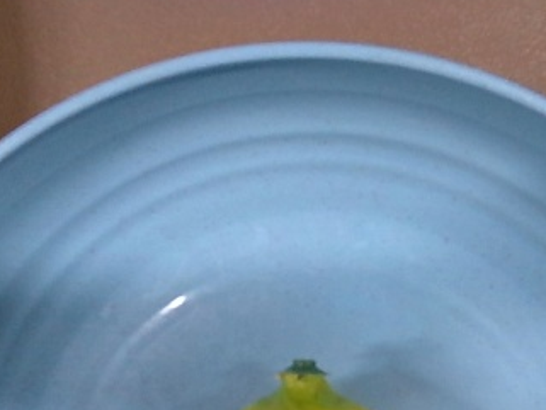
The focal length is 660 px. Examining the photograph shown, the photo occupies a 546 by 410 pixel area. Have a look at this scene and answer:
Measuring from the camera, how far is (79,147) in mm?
132

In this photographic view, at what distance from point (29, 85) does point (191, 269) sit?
0.056 m

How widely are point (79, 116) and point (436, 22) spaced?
75 mm

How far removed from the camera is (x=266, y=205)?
0.453 feet

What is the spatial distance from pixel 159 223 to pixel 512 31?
8.5cm

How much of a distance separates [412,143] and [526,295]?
0.127 feet

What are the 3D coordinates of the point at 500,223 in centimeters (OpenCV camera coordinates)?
(4.6, 0.4, 12.8)

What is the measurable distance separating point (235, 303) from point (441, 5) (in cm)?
7.8

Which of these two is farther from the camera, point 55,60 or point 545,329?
point 55,60

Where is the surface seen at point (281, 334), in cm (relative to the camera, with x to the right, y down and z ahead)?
(0.2, 2.8, 14.0)

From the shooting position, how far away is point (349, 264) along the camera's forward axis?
5.38 inches

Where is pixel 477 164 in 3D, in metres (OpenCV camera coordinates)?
(0.040, -0.008, 0.126)

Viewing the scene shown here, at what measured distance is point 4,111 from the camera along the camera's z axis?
15.9cm

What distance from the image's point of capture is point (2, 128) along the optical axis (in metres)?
0.159

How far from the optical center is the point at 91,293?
5.64 inches

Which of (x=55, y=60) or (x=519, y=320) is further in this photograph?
(x=55, y=60)

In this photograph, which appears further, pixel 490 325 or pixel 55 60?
pixel 55 60

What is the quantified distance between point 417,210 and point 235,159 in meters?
0.038

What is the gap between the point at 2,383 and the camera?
0.145 m

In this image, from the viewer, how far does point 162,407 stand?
0.474ft

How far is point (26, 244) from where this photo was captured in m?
0.138
